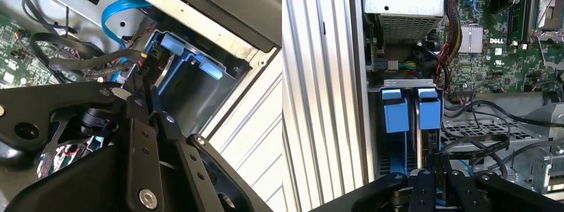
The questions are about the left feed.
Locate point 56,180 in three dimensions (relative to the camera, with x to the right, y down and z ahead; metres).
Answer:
(-0.025, 0.022, 0.065)

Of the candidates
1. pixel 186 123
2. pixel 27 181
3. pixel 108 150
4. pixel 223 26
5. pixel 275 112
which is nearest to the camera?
pixel 27 181

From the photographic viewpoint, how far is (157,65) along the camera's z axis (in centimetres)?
16.9

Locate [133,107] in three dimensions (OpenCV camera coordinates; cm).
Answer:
(-0.4, 0.1, 11.6)

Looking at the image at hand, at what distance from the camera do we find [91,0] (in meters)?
0.20

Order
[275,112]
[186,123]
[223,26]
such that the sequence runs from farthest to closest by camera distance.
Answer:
[275,112]
[186,123]
[223,26]

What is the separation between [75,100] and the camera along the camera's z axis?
0.314 ft

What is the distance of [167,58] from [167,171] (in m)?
0.10

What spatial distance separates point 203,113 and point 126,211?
138mm

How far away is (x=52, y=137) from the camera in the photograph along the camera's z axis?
9.3 cm

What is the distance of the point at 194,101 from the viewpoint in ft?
0.72

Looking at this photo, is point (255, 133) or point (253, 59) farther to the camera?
point (255, 133)

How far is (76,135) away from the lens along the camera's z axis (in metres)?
0.11

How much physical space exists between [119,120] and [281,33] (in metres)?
0.11

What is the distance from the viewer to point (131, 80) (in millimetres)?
152

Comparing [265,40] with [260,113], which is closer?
[265,40]

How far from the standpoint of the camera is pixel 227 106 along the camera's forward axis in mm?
160

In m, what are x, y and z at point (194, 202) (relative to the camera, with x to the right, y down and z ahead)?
(0.017, 0.031, 0.074)

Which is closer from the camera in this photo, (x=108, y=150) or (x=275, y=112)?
(x=108, y=150)

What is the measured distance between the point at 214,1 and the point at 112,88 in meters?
0.08

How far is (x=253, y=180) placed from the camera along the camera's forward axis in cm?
36.8

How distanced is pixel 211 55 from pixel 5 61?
283 mm
